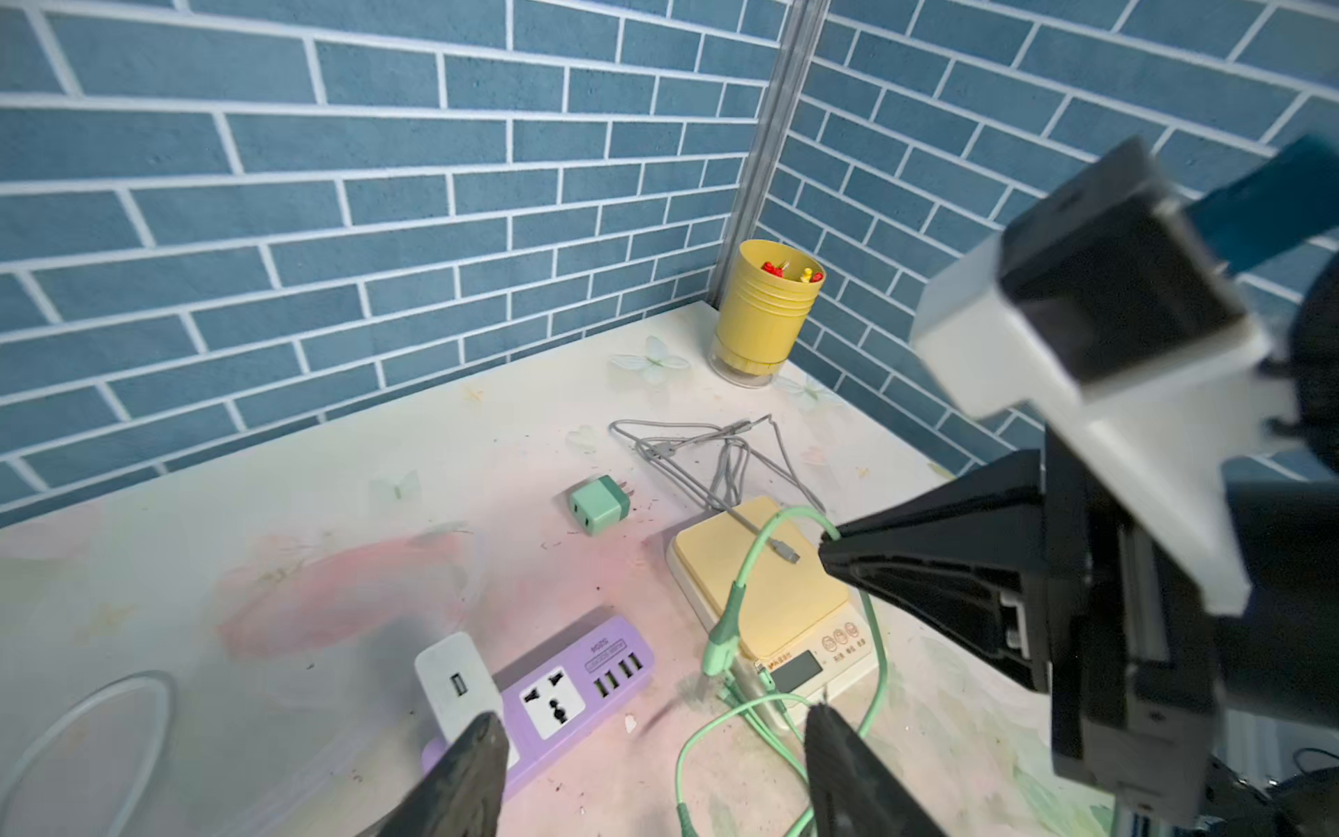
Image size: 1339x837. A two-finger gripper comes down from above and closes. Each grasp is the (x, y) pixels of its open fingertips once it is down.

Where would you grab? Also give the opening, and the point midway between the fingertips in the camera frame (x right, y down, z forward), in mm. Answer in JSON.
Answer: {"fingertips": [[582, 479], [620, 545]], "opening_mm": 82, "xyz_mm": [-54, 58, 461]}

